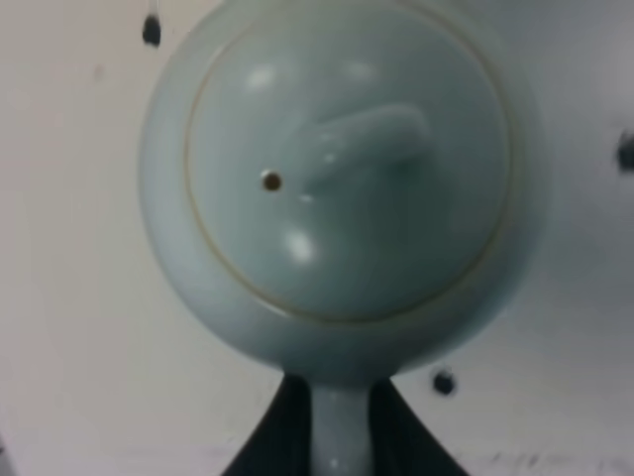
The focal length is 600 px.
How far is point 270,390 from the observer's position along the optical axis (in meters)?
0.26

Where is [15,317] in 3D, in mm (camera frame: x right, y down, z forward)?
(-163, 45, 328)

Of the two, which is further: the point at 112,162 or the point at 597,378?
the point at 112,162

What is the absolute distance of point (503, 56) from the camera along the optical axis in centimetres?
16.9

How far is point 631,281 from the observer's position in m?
0.18

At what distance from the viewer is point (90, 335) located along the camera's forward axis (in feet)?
1.00

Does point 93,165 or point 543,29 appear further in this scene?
point 93,165

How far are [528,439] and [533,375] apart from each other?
1.04 inches

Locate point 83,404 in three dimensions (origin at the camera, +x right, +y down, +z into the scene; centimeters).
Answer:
(-12.6, 9.2, 33.0)

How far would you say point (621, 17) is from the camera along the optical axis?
0.511 ft

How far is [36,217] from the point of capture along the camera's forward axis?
291mm

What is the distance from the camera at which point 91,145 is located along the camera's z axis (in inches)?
10.06

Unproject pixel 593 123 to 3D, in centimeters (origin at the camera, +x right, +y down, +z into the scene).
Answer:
(7.7, -3.1, 16.8)

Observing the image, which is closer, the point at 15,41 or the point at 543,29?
the point at 543,29

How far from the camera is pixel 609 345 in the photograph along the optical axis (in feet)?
0.62

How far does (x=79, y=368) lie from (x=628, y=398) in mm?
258

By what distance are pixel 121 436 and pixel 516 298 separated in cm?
22.9

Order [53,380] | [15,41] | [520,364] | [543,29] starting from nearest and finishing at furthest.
[543,29], [520,364], [15,41], [53,380]

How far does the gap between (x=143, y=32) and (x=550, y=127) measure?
0.14m

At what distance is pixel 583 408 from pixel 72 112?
0.22 m

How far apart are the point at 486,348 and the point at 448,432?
0.04m

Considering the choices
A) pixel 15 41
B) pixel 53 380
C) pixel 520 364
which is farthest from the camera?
pixel 53 380

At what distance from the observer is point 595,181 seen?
173 mm
